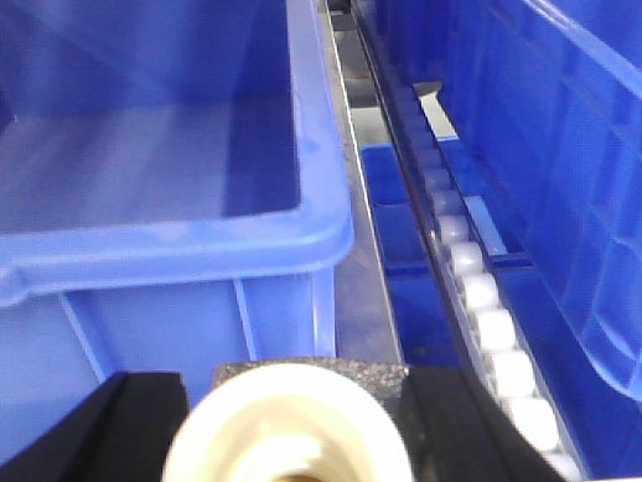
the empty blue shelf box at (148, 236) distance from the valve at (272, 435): 13 centimetres
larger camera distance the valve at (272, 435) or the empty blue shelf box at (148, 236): The empty blue shelf box
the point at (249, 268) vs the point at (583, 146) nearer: The point at (249, 268)
